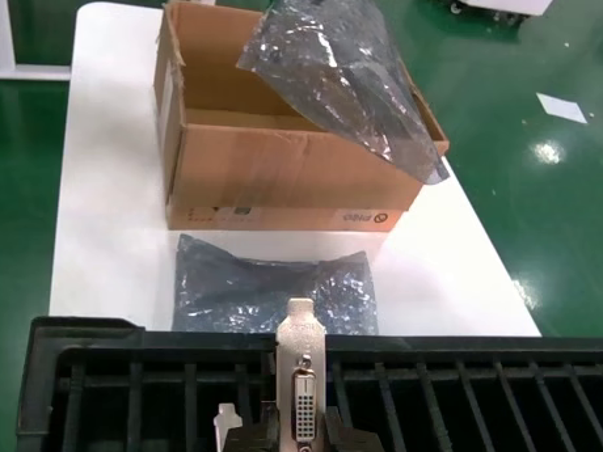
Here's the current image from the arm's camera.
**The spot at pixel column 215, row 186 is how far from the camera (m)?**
0.57 meters

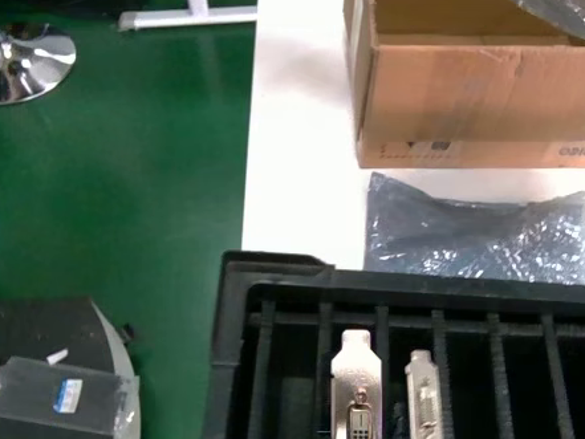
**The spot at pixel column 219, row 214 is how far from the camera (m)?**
1.42 meters

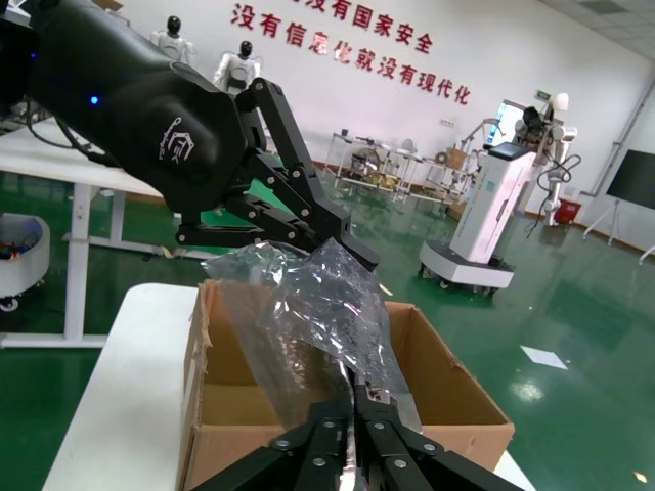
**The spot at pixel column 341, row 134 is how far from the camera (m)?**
6.04 meters

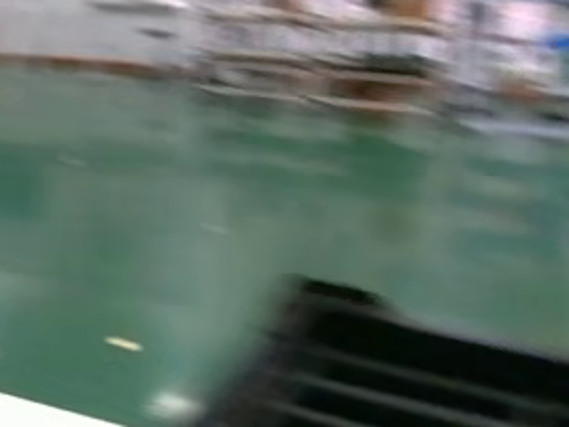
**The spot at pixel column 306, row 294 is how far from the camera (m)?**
0.58 meters

